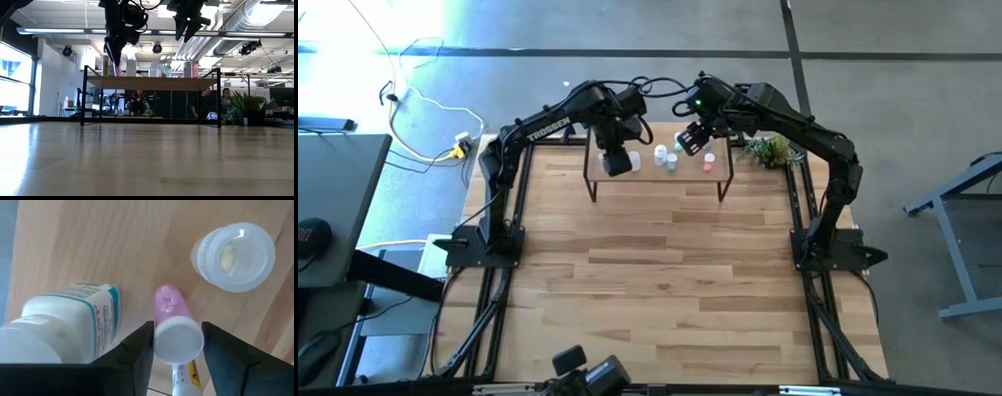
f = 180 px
offset from gripper axis to the teal label seen at (105,317) = left by 4.7cm; up by 0.7cm
measured depth of the white cap seen at (178,338) = 9.1cm
the white cap seen at (178,338) left/right from fingers = left by 0.3cm
